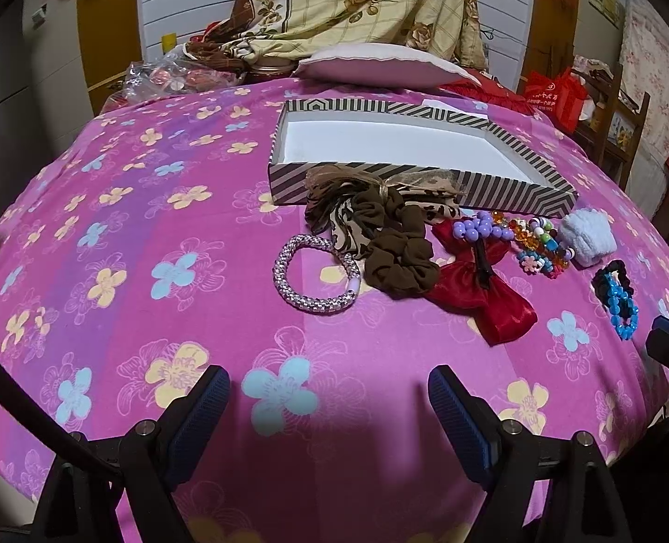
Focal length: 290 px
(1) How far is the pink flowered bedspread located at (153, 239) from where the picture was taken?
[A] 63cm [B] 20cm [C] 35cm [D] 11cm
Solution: B
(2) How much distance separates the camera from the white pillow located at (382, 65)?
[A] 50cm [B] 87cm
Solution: A
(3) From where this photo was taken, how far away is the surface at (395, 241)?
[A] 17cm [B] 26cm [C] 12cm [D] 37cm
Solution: A
